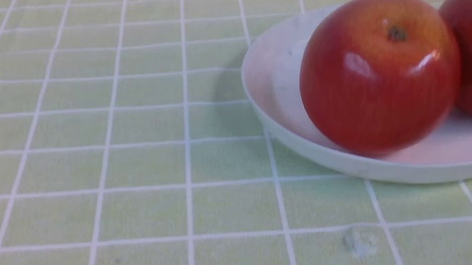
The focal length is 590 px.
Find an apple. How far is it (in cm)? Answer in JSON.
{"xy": [380, 76], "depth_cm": 27.9}
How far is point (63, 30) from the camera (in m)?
0.469
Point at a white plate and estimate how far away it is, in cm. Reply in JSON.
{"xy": [469, 147], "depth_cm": 33.2}
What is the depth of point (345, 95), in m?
0.291
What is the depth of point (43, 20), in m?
0.485
